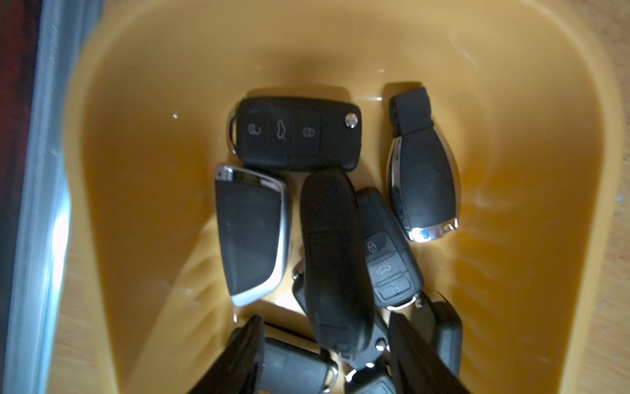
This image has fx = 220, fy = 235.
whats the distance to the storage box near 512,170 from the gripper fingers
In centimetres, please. 10.6
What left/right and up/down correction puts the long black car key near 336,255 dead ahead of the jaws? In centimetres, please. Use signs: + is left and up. (-0.6, 2.4)
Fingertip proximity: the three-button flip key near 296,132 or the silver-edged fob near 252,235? silver-edged fob
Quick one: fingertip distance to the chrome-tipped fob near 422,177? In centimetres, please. 8.4
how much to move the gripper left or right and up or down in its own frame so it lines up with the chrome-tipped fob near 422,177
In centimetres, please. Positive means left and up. (-5.3, 4.5)
